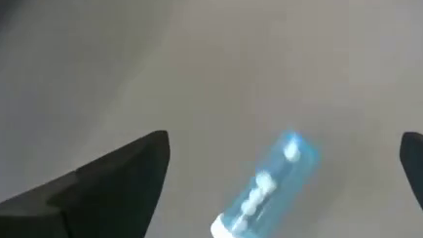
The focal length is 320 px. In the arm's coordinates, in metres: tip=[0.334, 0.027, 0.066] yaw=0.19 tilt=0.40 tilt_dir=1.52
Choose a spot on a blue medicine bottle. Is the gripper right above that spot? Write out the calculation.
Blue medicine bottle: at (265, 192)
Spot straight below the gripper: (265, 130)
Gap right in the picture ≈ -0.002 m
Gap up in the picture ≈ -0.030 m
Picture right, in the arm's axes = (cos(yaw), sin(yaw)) = (cos(0.19), sin(0.19)) = (0.982, 0.189)
Picture up, in the arm's axes = (-sin(yaw), cos(yaw)) = (-0.189, 0.982)
Move = gap right * picture right + gap up * picture up = -0.002 * (0.982, 0.189) + (-0.030) * (-0.189, 0.982) = (0.004, -0.030) m
Target = tip + move = (0.334, 0.027) + (0.004, -0.030) = (0.338, -0.003) m
Length of the move = sqrt(0.004^2 + (-0.030)^2) = 0.030 m
Lined up (within 0.02 m)? 0.030 >= 0.02, so no
